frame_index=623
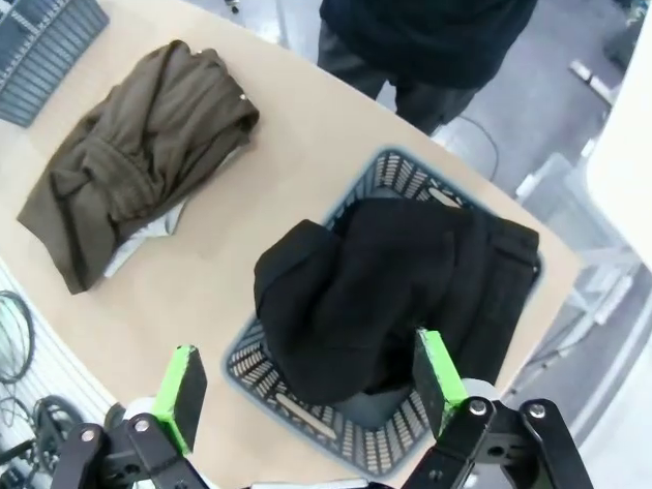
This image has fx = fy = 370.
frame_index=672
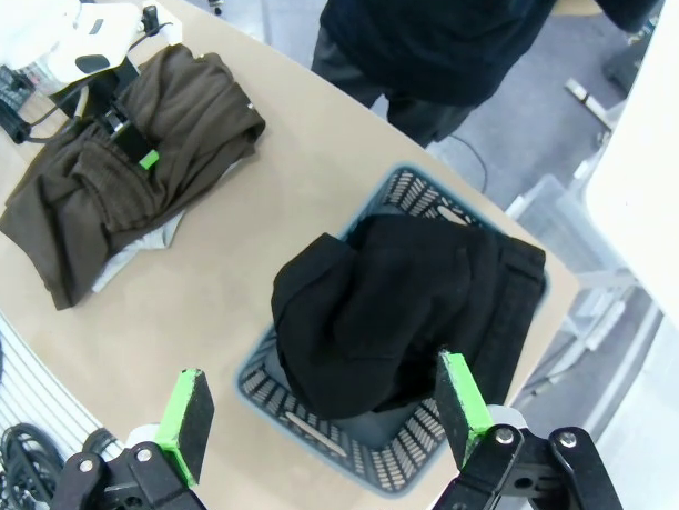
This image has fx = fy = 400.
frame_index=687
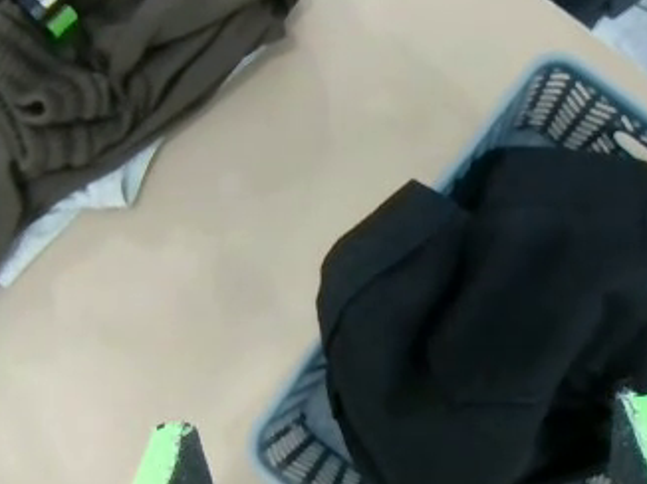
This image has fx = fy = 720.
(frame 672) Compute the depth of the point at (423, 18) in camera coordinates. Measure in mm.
Depth: 485 mm.
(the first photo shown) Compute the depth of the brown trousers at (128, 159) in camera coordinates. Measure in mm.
It's about 429 mm away.
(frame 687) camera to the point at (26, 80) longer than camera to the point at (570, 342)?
yes
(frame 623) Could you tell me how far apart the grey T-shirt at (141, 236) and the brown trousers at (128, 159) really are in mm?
That's roughly 119 mm.
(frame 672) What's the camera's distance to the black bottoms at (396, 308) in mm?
The depth is 344 mm.
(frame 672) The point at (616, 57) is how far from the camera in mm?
1622 mm or so.
